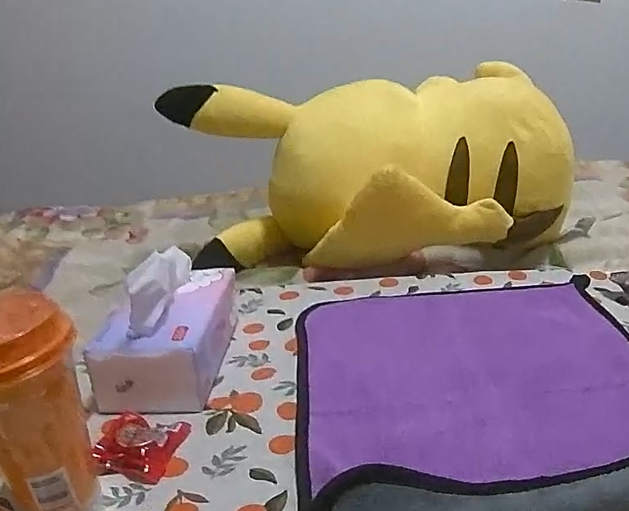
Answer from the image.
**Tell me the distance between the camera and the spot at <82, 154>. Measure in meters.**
1.82

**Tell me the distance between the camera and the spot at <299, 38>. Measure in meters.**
1.72

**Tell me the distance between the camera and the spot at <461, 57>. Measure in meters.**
1.74

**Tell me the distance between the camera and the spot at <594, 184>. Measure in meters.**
1.01

